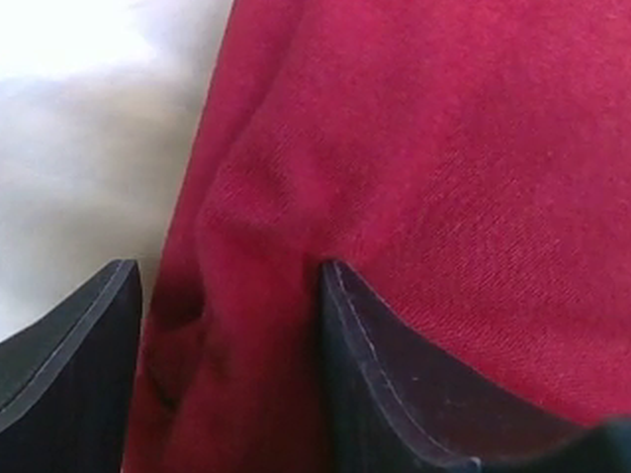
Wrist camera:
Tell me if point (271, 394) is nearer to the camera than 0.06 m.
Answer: no
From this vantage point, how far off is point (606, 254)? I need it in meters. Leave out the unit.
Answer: 0.155
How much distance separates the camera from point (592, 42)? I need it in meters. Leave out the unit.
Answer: 0.150
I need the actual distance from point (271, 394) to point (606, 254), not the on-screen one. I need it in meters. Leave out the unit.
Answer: 0.070
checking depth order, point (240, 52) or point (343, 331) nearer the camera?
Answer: point (343, 331)
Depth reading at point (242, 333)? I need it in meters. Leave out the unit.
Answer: 0.142
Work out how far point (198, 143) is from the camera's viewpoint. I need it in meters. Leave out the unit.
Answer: 0.145
